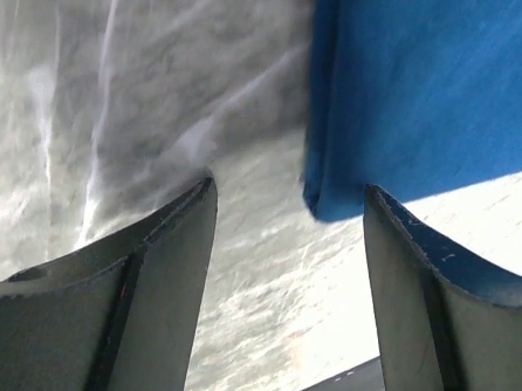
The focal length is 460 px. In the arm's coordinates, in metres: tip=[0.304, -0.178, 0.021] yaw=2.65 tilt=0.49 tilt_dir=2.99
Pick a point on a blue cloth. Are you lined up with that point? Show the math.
Blue cloth: at (499, 35)
Spot straight below the gripper: (272, 168)
Error right in the picture ≈ 0.067 m
Error up in the picture ≈ 0.045 m
Picture right, in the arm's axes = (cos(yaw), sin(yaw)) = (cos(2.65), sin(2.65)) = (-0.882, 0.472)
Picture up, in the arm's axes = (-sin(yaw), cos(yaw)) = (-0.472, -0.882)
Move = error right · picture right + error up · picture up = 0.067 · (-0.882, 0.472) + 0.045 · (-0.472, -0.882) = (-0.080, -0.008) m
New position = tip + move = (0.304, -0.178) + (-0.080, -0.008) = (0.224, -0.186) m
Length of the move = √((-0.080)² + (-0.008)²) = 0.080 m
Lined up (within 0.02 m)? 0.080 ≥ 0.02, so no
